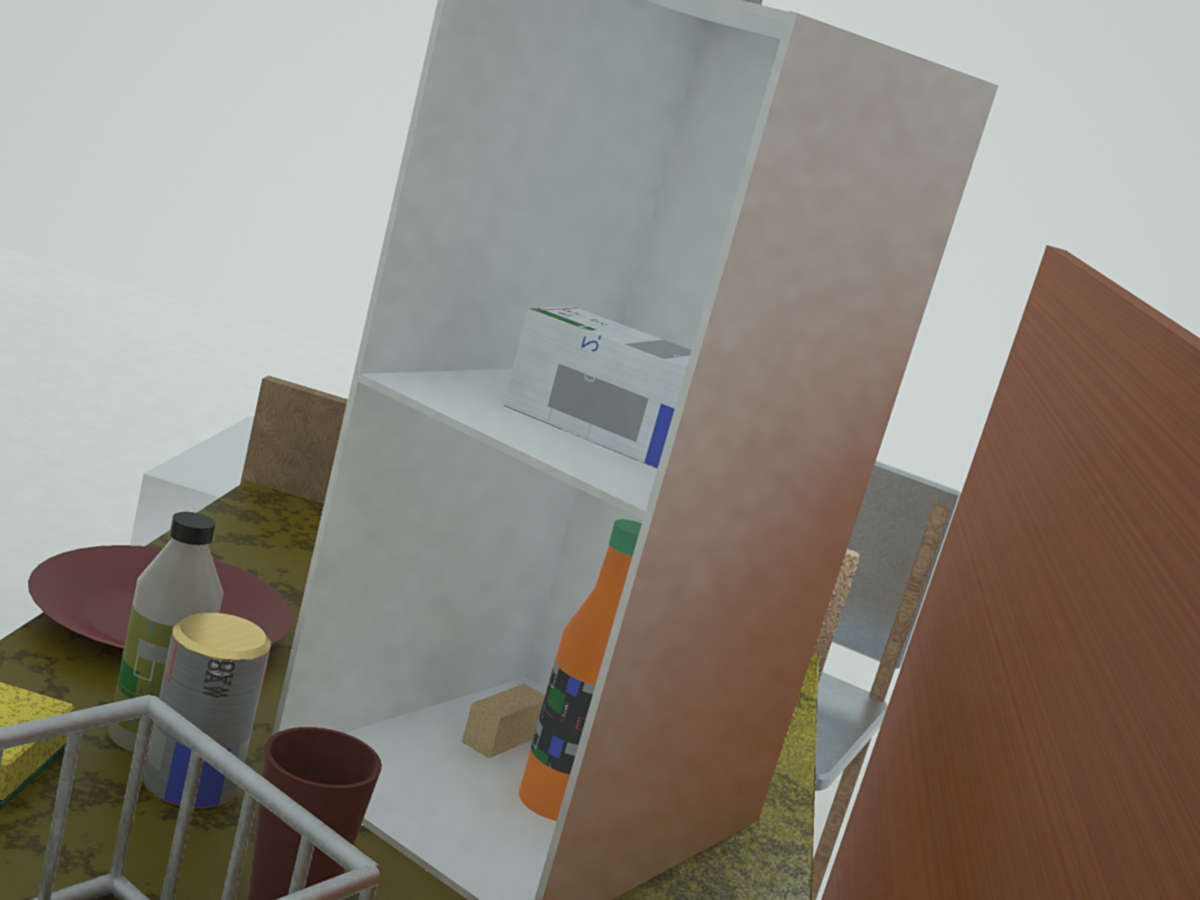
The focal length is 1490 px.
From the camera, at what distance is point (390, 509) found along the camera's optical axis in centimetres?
111.5

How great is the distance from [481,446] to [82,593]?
0.388 m

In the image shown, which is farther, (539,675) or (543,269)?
(539,675)

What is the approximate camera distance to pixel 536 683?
1351mm

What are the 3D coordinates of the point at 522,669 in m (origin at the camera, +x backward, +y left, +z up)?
(-1.348, 0.070, -0.198)

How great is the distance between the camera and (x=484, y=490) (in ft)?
3.940

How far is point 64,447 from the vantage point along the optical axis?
4016 mm

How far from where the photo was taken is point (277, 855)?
0.902m

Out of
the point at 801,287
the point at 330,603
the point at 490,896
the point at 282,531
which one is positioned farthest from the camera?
the point at 282,531

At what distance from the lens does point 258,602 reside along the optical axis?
4.390ft

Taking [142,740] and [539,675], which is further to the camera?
[539,675]

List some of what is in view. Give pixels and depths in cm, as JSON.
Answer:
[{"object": "can", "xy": [210, 699], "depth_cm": 99.7}]

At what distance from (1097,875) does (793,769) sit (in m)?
0.571

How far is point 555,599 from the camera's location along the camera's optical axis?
1.332 metres

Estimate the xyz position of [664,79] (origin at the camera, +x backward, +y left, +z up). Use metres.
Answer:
(-1.189, -0.051, 0.295)

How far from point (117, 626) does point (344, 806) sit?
0.437 meters

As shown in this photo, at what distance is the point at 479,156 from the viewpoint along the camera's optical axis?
1.050 m

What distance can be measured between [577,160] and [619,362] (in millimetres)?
213
